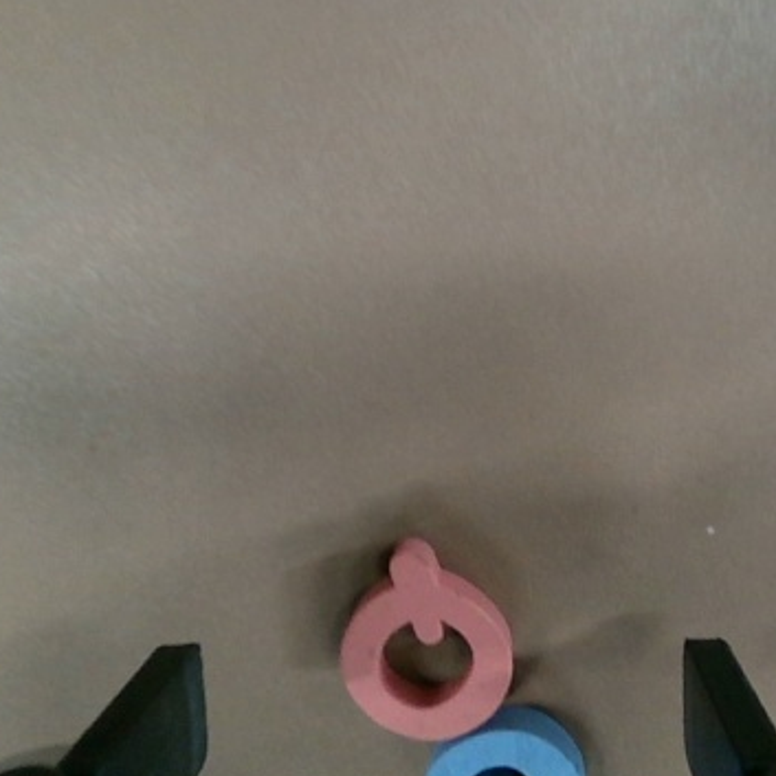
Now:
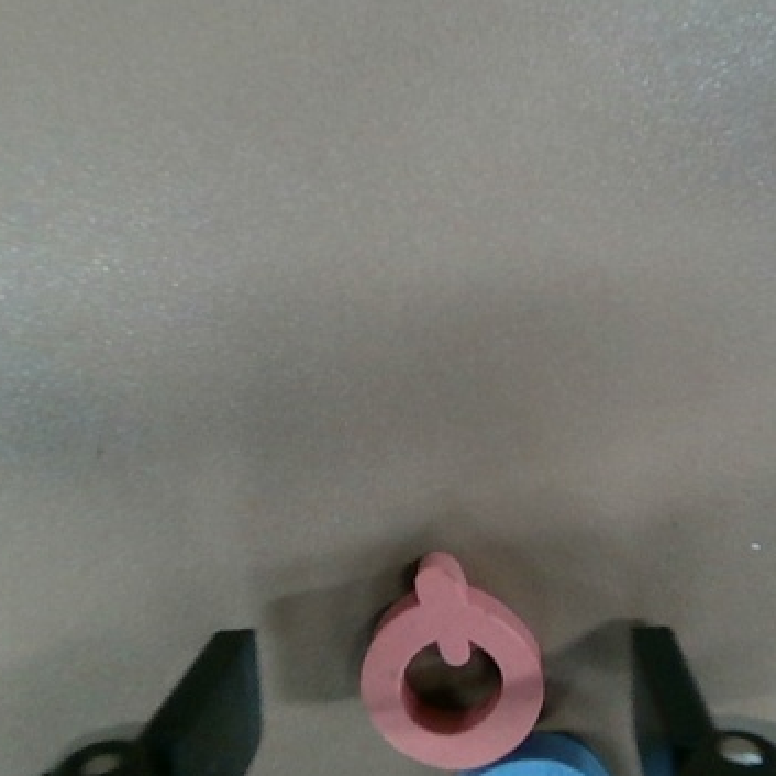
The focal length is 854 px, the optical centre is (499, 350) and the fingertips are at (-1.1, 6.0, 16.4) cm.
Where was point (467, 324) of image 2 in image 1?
[437, 323]
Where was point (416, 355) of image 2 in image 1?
[392, 352]
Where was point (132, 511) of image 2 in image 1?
[125, 502]
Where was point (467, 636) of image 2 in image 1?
[439, 617]
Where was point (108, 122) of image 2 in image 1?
[92, 136]
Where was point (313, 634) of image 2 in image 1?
[296, 613]
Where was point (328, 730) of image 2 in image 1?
[312, 704]
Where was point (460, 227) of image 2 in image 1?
[427, 233]
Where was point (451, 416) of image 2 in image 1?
[425, 409]
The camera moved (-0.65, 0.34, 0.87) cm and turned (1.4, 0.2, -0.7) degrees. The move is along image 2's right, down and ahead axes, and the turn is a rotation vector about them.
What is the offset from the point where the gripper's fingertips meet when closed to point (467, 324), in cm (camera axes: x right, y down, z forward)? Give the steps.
Match in image 1: (437, 323)
Lens distortion: small
Without the rotation = (437, 323) rotated by (-1.4, -0.2, 0.7) degrees = (434, 343)
Disparity in x = 434 − 467 = -33 px
Pixels from centre = 434 − 499 = -65 px
Depth = (focal length × move right − pixels from centre × move ahead) / disparity = (854 × (-0.65) − (-65) × 0.87) / (-33) = (-555.1 − (-56.55)) / (-33) = -498.55 / (-33) = 15.1 cm
Right of the camera = (x − centre x) × depth / focal length = (467 − 499) × 15.1 / 854 = -0.6 cm
Down from the camera = (y − centre y) × depth / focal length = (324 − 350) × 15.1 / 854 = -0.5 cm
Offset = (right, down, depth) − fingertips = (-0.6, -0.5, 15.1) − (-1.1, 6.0, 16.4) = (0.5, -6.5, -1.3) cm
Between the fingers? no
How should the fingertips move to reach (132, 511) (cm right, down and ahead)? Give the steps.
Match in image 1: (125, 502)
Lens distortion: small
Without the rotation = (125, 502) rotated by (-1.4, -0.2, 0.7) degrees = (118, 519)
Disparity in x = 118 − 132 = -14 px
Pixels from centre = 118 − 499 = -381 px
Depth = (focal length × move right − pixels from centre × move ahead) / disparity = (854 × (-0.65) − (-381) × 0.87) / (-14) = (-555.1 − (-331.47)) / (-14) = -223.63 / (-14) = 16.0 cm
Right of the camera = (x − centre x) × depth / focal length = (132 − 499) × 16.0 / 854 = -6.9 cm
Down from the camera = (y − centre y) × depth / focal length = (511 − 350) × 16.0 / 854 = 3.0 cm
Offset = (right, down, depth) − fingertips = (-6.9, 3.0, 16.0) − (-1.1, 6.0, 16.4) = (-5.8, -3.0, -0.4) cm
Between the fingers? no
